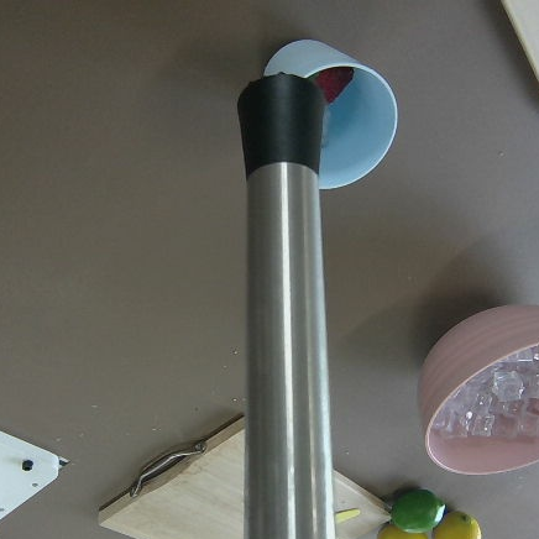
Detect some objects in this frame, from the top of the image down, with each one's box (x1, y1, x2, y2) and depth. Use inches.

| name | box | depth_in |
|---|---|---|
| light blue cup | [265, 40, 397, 189] | 14.5 |
| red fruit | [315, 67, 354, 104] | 13.6 |
| clear ice cube | [492, 371, 524, 402] | 22.1 |
| clear ice cube | [472, 391, 496, 413] | 23.1 |
| clear ice cube | [501, 399, 525, 418] | 23.2 |
| clear ice cube | [471, 414, 496, 436] | 23.6 |
| clear ice cube | [492, 415, 519, 439] | 24.0 |
| green lime | [391, 490, 445, 533] | 30.1 |

